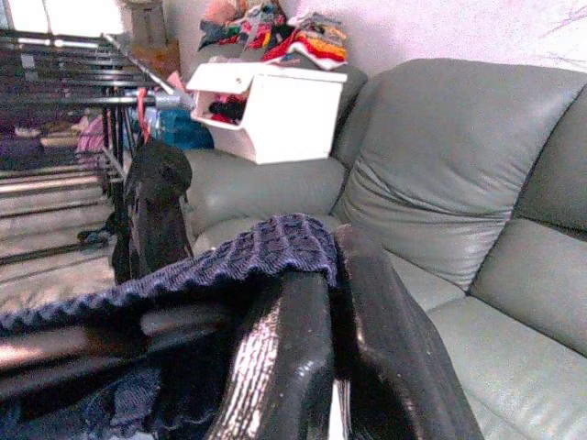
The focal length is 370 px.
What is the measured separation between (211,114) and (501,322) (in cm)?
101.7

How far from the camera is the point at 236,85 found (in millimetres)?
1003

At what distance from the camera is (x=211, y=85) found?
108.9cm

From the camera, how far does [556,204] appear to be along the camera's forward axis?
841 millimetres

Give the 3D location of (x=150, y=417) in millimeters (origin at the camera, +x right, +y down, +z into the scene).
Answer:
(-38, 54, 98)

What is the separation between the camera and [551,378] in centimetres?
64.5

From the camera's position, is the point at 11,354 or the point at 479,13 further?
the point at 479,13

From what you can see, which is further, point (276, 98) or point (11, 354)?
point (276, 98)

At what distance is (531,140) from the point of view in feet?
2.889

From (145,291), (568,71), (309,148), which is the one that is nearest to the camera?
(145,291)

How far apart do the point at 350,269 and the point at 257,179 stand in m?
1.007

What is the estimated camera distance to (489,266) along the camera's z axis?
0.896 meters

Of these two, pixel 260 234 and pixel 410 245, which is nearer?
pixel 260 234

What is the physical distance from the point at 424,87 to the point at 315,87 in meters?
0.315

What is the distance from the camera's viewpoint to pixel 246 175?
1055 millimetres

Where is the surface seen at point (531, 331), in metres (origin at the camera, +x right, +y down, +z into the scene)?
(0.502, 0.245, 0.773)

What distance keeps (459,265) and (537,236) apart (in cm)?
18.3

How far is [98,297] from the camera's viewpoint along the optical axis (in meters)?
0.076

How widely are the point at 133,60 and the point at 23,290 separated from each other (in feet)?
3.247

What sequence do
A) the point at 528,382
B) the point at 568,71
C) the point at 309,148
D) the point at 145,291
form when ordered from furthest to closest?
the point at 309,148
the point at 568,71
the point at 528,382
the point at 145,291

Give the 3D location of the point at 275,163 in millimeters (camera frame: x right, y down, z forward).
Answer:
(-56, -159, 1135)

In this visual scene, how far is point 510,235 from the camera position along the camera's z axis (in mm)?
898

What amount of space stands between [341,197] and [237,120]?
409mm
